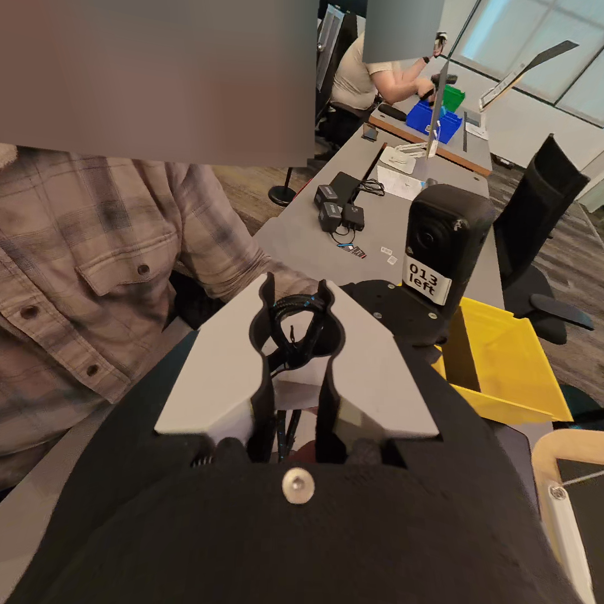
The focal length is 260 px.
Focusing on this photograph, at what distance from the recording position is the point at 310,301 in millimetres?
123

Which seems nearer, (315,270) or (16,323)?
(16,323)

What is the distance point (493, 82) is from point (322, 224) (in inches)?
184.79

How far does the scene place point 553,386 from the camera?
1.536ft

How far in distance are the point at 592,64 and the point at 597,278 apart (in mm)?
2768

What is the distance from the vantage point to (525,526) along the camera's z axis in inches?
1.90

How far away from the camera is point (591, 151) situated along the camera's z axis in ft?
12.23

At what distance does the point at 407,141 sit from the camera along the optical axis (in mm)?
1531

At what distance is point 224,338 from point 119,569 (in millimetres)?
58

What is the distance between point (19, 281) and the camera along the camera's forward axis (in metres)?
0.22

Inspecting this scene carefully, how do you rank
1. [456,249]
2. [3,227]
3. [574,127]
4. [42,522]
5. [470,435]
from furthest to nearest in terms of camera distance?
[574,127], [42,522], [3,227], [456,249], [470,435]

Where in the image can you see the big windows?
[514,35]

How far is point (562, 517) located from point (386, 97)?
2145 mm

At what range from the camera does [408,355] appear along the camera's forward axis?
0.279 ft

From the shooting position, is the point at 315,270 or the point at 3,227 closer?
the point at 3,227

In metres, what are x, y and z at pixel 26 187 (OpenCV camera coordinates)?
(-0.224, -0.093, 0.211)

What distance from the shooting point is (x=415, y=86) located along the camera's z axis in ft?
5.40

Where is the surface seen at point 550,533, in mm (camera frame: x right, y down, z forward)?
(250, 233, 265)
